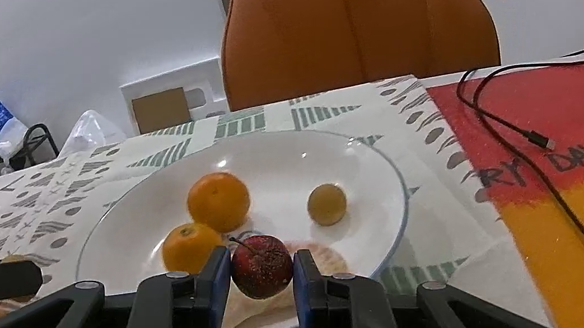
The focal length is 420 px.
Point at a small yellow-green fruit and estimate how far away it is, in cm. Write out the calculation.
Pixel: (326, 203)
Opposite edges: (327, 183), (327, 226)
Size in the image = 226 - 183 = 43 px
True size ~ 2.7 cm
Depth = focal length * true size / size in the image = 420 * 2.7 / 43 = 26.4 cm
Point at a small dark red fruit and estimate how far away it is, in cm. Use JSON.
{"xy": [260, 265], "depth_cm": 12.7}
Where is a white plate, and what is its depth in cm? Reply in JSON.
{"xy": [370, 173], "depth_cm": 25.8}
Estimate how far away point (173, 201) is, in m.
0.311
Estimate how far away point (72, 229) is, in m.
0.345
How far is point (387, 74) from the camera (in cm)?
70.3
